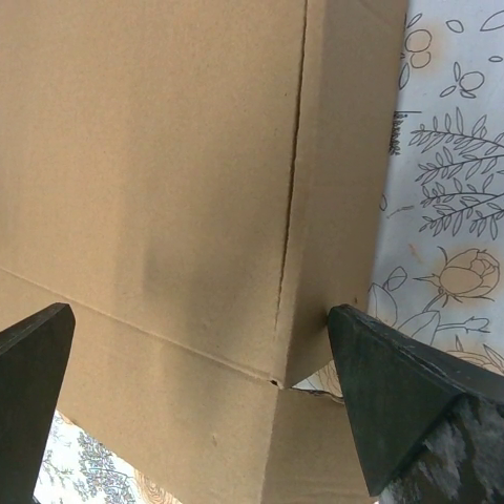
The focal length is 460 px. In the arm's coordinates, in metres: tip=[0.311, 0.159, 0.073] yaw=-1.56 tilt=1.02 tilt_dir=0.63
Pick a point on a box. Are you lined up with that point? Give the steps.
Box: at (174, 121)
Where the gripper would land if lowered vertically: (207, 311)
Gap right in the image ≈ -0.014 m
Gap up in the image ≈ 0.063 m
Image right, in the arm's axes = (cos(yaw), sin(yaw)) = (cos(-1.56), sin(-1.56)) = (0.011, -1.000)
Image up, in the arm's axes = (-sin(yaw), cos(yaw)) = (1.000, 0.011)
Move = gap right × image right + gap up × image up = -0.014 × (0.011, -1.000) + 0.063 × (1.000, 0.011) = (0.063, 0.015) m
Target = tip + move = (0.311, 0.159) + (0.063, 0.015) = (0.374, 0.174) m
Distance to move = √(0.063² + 0.015²) = 0.065 m
Lined up (within 0.02 m)? 0.065 ≥ 0.02, so no
